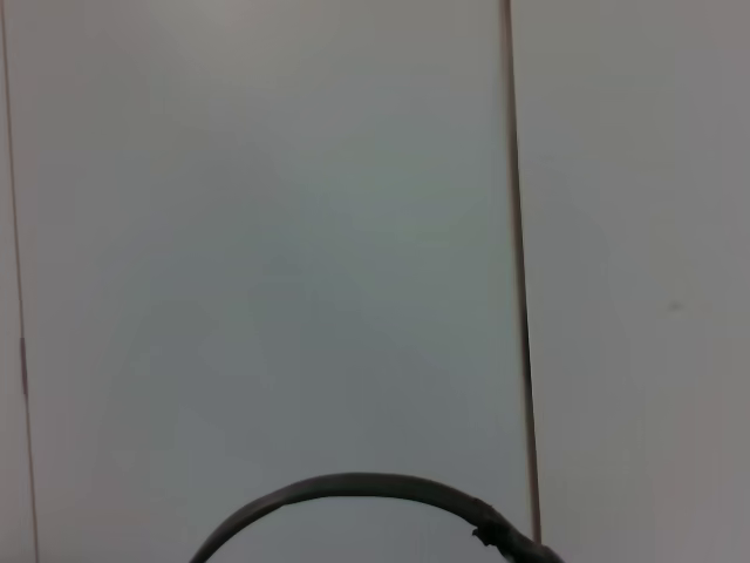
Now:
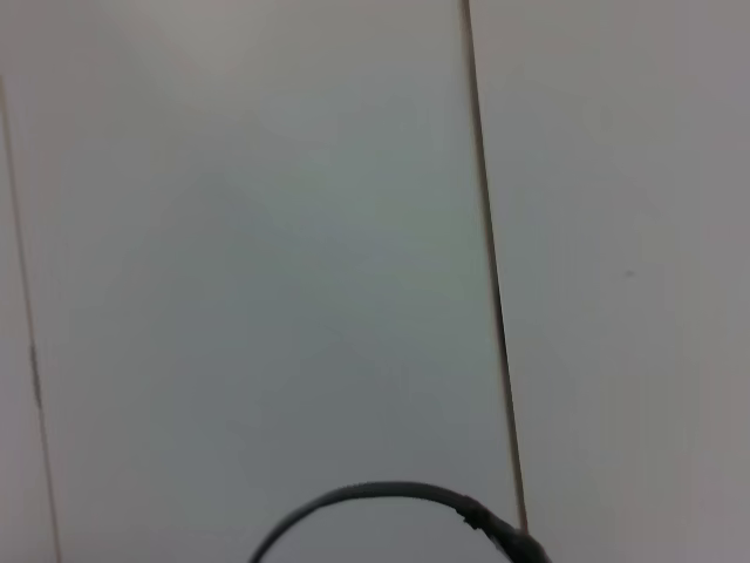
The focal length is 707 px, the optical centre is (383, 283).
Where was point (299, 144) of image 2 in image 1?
[314, 140]
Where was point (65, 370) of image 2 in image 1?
[54, 366]
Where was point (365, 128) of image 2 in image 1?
[386, 126]
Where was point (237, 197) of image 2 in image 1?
[244, 194]
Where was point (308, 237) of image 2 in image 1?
[319, 242]
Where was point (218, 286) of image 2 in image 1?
[219, 289]
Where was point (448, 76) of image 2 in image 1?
[482, 74]
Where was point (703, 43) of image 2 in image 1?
out of view
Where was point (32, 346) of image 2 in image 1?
[21, 339]
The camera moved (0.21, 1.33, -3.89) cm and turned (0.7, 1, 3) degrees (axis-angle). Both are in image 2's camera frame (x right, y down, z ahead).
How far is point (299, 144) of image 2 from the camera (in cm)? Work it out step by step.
Match in image 1: (314, 140)
Lens distortion: small
Without the rotation = (314, 140) rotated by (-0.7, -1, -3) degrees = (295, 153)
Shift in y = 153 - 144 = 9 px, too small to triangulate
Depth ≈ 47.3 cm
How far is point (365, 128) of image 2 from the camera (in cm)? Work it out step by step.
Match in image 1: (386, 126)
Lens distortion: small
Without the rotation = (386, 126) rotated by (-0.7, -1, -3) degrees = (366, 135)
Shift in y = 135 - 128 = 7 px, too small to triangulate
Depth ≈ 45.3 cm
